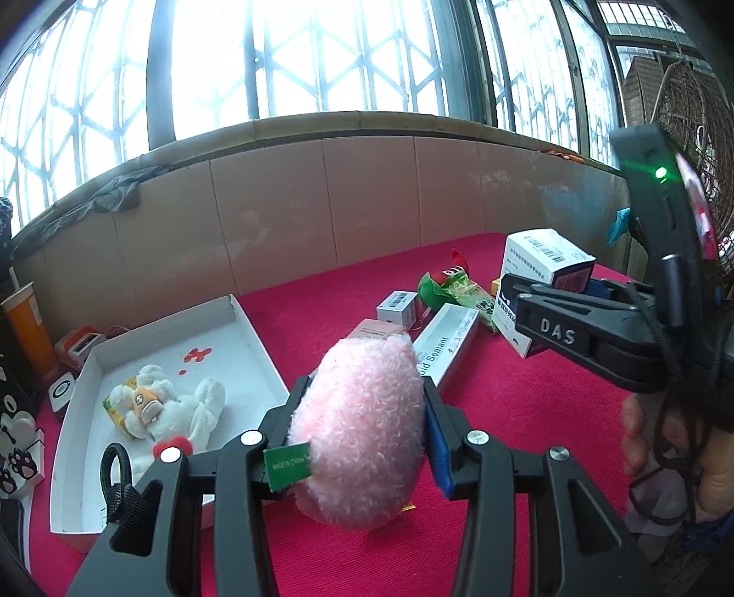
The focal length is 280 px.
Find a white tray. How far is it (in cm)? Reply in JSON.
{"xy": [250, 329], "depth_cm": 29.5}
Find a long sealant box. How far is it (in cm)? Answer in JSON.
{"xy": [447, 342], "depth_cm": 25.7}
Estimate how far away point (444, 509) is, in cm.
14.4
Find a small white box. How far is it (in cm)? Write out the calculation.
Pixel: (397, 306)
Opposite edges: (376, 308), (416, 310)
Size in the image = √((416 - 376)² + (310 - 308)²) = 40 px
True size ≈ 4.8 cm
Distance = focal length × true size / size in the image = 280 × 4.8 / 40 = 33.6 cm
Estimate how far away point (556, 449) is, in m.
0.062
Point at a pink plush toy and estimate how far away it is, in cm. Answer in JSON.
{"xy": [358, 427], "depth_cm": 7.6}
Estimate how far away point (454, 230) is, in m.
0.636
